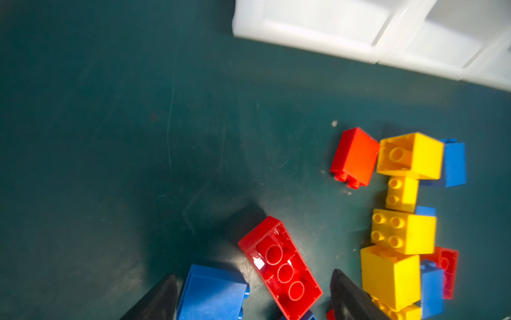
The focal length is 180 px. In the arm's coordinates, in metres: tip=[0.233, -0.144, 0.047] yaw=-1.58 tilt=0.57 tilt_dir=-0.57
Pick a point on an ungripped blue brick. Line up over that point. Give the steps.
Ungripped blue brick: pixel (213, 291)
Where the gripper would land: (233, 245)
Gap right in the picture ≈ -0.016 m
Gap up in the picture ≈ -0.019 m
Picture right, in the arm's axes = (cos(yaw), sin(yaw)) = (cos(-1.58), sin(-1.58)) = (-0.009, -1.000)
Picture up, in the arm's axes = (-sin(yaw), cos(yaw)) = (1.000, -0.009)
Move = gap right × picture right + gap up × picture up = -0.016 × (-0.009, -1.000) + (-0.019) × (1.000, -0.009) = (-0.019, 0.016) m
Target = tip + move = (0.233, -0.144) + (-0.019, 0.016) = (0.214, -0.128) m
Length of the move = √((-0.019)² + 0.016²) = 0.025 m
Lined up to begin with (within 0.02 m)? 0.025 ≥ 0.02, so no
